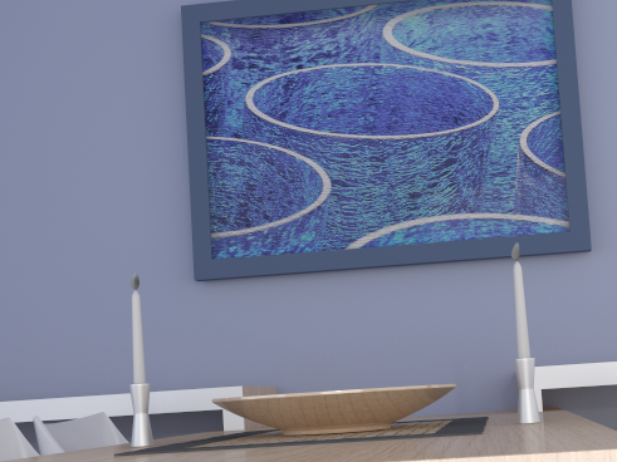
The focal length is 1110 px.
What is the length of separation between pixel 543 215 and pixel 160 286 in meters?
1.26

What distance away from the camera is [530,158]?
3.44 meters

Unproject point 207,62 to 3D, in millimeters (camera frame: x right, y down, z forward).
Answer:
(-322, -544, 3676)

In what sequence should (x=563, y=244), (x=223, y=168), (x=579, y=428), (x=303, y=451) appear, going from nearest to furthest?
1. (x=303, y=451)
2. (x=579, y=428)
3. (x=563, y=244)
4. (x=223, y=168)

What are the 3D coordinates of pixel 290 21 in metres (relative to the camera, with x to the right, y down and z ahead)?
(-0.05, -0.67, 3.65)

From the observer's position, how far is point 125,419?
3631 millimetres

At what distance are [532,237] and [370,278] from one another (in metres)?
0.53

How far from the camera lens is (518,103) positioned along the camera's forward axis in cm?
348

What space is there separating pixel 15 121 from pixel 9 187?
227mm

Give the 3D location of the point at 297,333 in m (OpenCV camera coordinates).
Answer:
(-0.04, 0.33, 3.57)

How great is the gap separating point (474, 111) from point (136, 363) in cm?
166

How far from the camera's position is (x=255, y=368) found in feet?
11.7

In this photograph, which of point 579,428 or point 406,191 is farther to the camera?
point 406,191

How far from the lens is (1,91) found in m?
3.87

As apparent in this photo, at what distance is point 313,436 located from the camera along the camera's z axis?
2.09 m

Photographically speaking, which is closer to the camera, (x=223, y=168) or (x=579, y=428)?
(x=579, y=428)

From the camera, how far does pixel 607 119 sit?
349 cm

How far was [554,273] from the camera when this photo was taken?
3.45 metres

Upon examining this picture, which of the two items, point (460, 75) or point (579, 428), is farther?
point (460, 75)

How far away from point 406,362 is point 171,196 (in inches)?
37.3

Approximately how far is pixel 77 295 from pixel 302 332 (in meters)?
0.76

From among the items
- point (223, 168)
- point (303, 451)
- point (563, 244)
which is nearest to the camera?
point (303, 451)

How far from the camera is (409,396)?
6.77ft
